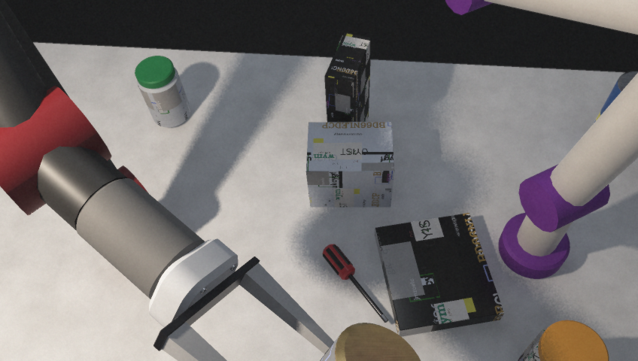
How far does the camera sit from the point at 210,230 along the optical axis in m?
0.829

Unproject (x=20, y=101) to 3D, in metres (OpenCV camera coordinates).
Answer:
(-0.218, -0.058, 0.417)

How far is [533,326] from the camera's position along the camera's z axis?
0.729m

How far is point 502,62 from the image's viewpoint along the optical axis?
2127mm

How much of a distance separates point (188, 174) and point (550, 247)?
1.739 ft

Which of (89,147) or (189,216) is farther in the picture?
(189,216)

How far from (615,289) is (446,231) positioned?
0.752ft

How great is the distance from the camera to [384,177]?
77.1cm

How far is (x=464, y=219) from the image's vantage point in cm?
78.9

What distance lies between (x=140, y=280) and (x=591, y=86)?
0.823m

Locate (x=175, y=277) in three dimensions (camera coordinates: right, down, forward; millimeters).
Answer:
(-96, 65, 381)

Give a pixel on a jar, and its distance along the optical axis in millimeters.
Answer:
[162,91], 864 millimeters

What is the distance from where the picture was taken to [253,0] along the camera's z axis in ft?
7.839

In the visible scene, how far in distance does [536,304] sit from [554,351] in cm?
14.4

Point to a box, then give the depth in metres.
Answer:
(350,164), 0.767 metres

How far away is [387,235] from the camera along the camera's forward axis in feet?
2.565

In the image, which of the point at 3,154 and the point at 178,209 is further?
the point at 178,209

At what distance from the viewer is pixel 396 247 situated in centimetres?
77.1

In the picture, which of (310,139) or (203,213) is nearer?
(310,139)
